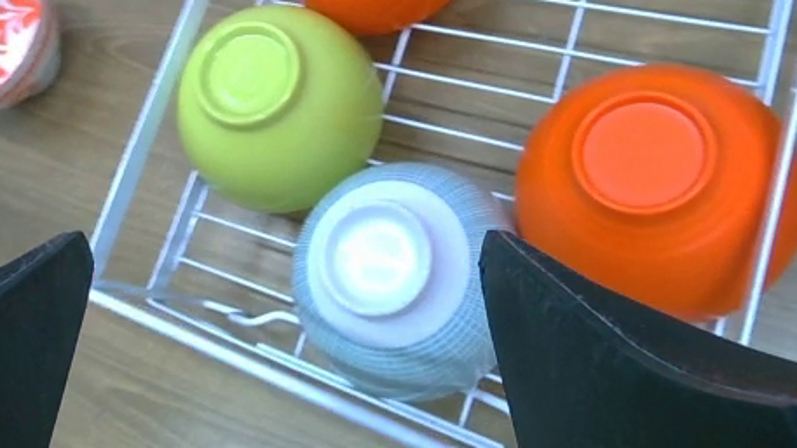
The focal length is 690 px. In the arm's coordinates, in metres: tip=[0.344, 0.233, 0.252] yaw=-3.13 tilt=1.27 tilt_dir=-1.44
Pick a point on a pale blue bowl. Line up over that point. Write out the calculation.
Pale blue bowl: at (396, 278)
Going straight down, the gripper lands at: (421, 329)
Gap right in the picture ≈ -0.007 m
Gap up in the picture ≈ 0.019 m
Picture right, in the arm's axes = (cos(yaw), sin(yaw)) = (cos(-3.13), sin(-3.13)) = (-1.000, -0.012)
Picture up, in the arm's axes = (-sin(yaw), cos(yaw)) = (0.012, -1.000)
Move = gap right × picture right + gap up × picture up = -0.007 × (-1.000, -0.012) + 0.019 × (0.012, -1.000) = (0.007, -0.019) m
Target = tip + move = (0.344, 0.233) + (0.007, -0.019) = (0.351, 0.214) m
Length of the move = √(0.007² + (-0.019)²) = 0.02025 m
Already lined up (within 0.02 m)? 0.02025 ≥ 0.02, so no
